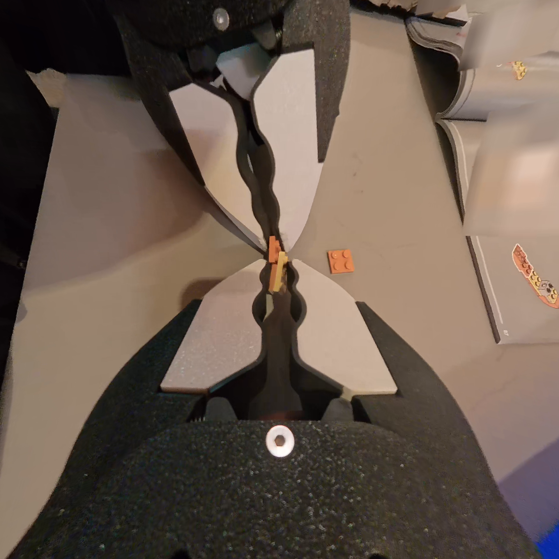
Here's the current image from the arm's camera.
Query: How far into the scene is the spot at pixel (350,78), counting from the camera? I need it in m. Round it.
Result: about 0.22 m
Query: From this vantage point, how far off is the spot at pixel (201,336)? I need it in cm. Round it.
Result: about 8 cm
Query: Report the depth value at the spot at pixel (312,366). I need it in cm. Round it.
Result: about 7 cm
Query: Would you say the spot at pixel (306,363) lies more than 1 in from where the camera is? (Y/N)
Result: Y
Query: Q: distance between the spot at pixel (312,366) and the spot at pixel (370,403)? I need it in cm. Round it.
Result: about 2 cm
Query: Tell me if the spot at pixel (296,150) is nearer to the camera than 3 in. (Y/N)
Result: N
